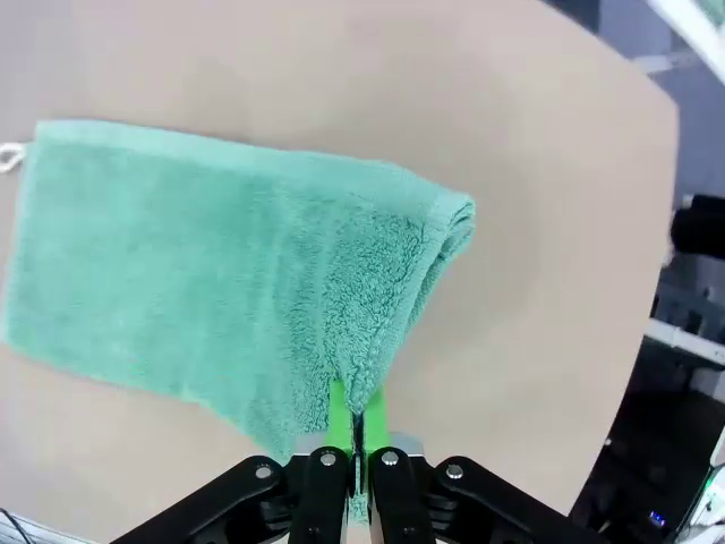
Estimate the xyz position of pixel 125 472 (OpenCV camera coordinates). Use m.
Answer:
(-0.200, 0.160, 0.275)

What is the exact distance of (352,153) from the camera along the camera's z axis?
0.271 meters

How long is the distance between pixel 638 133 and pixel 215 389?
0.448 meters

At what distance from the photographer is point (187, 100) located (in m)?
0.237

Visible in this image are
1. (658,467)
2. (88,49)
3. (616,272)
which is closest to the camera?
(88,49)

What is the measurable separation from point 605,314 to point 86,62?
1.635 feet

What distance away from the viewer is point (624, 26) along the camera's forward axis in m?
1.278

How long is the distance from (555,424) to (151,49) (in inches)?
19.07

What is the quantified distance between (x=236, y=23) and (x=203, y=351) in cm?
22.3

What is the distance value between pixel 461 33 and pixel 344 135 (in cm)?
12.8

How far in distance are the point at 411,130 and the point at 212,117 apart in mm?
139

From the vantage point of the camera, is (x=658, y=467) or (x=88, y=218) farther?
(x=658, y=467)

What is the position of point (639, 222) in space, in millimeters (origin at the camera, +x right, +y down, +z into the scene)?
(282, -59, 352)

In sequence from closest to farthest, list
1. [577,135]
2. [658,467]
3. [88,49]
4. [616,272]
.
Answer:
[88,49] < [577,135] < [616,272] < [658,467]

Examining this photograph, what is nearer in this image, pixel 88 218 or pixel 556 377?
pixel 88 218

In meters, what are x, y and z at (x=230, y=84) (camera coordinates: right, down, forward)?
(-0.089, -0.130, 0.242)

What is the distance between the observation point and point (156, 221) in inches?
8.73

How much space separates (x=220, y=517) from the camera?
0.079 m

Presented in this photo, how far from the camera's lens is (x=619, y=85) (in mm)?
317

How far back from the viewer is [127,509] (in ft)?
0.923

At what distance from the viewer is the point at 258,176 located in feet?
0.770

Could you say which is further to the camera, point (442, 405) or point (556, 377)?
point (556, 377)

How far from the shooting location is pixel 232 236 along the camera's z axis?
0.231 metres
